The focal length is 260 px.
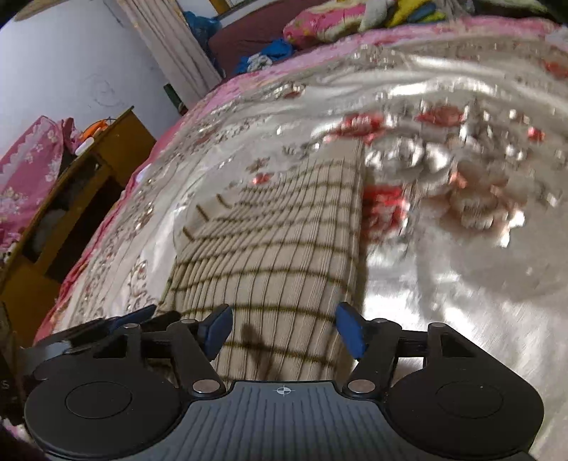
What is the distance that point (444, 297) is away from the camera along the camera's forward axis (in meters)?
0.170

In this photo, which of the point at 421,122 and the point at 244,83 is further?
the point at 244,83

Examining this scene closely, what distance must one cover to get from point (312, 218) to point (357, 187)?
0.060 metres

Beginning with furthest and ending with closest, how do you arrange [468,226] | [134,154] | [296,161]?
[134,154]
[296,161]
[468,226]

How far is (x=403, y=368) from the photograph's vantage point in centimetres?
13.5

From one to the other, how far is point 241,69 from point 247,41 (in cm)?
28.8

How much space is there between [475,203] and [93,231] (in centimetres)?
142.0

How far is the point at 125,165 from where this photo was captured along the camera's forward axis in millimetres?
1193

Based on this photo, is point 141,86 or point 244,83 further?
point 141,86

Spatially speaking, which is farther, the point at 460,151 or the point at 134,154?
the point at 134,154

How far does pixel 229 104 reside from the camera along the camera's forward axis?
2.617 ft

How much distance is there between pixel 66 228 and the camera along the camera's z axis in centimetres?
91.1

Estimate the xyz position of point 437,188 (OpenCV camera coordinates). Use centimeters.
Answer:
(15.5, -5.8, 23.5)

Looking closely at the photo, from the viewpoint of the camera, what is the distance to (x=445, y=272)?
0.593 feet

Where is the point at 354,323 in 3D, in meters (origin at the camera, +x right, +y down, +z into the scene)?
(0.028, 0.032, 0.101)

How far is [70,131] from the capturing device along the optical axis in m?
1.109

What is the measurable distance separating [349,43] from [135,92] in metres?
1.819

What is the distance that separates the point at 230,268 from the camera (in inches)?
8.30

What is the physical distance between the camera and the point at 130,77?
1.599m

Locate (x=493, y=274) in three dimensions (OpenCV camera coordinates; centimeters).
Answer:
(16.1, 2.2, 15.8)

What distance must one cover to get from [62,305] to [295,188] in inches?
28.45

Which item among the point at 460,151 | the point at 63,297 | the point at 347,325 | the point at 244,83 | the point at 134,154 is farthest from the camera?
the point at 134,154

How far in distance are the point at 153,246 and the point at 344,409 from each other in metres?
0.427
